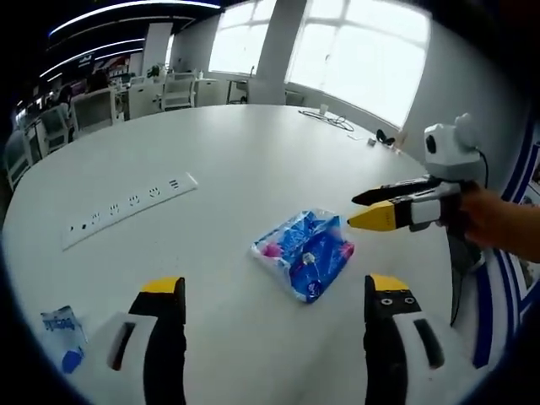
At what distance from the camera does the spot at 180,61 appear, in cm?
342.8 cm
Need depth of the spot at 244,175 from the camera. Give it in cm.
35.6 cm
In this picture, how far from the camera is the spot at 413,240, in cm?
31.5 cm
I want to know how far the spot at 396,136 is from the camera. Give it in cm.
108.1 cm
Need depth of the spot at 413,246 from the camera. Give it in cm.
30.0 cm
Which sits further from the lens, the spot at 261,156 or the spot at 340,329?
The spot at 261,156
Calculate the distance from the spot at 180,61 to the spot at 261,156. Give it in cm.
566.3 cm
